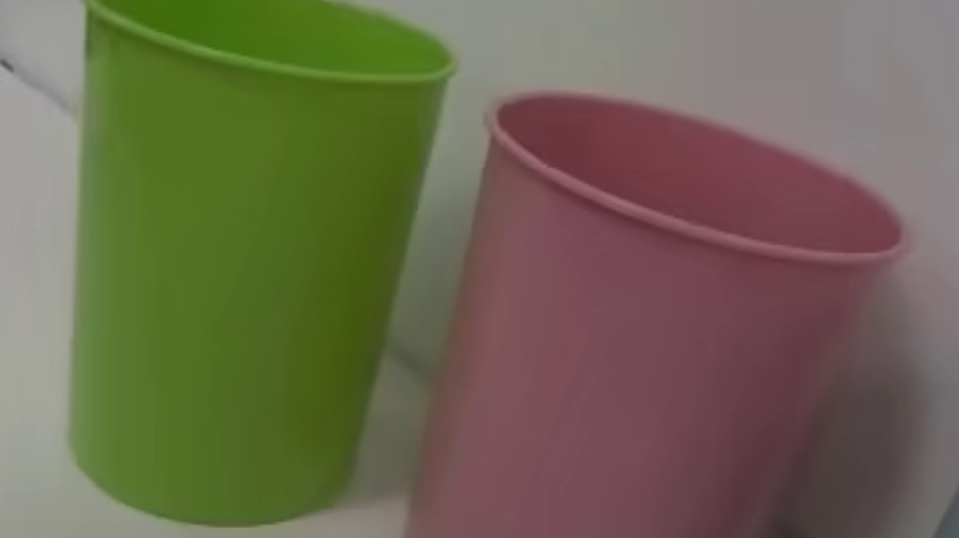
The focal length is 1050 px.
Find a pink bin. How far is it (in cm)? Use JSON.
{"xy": [635, 406], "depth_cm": 36.1}
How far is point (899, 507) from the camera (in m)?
0.460
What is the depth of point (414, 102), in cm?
42.3
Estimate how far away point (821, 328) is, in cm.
35.0
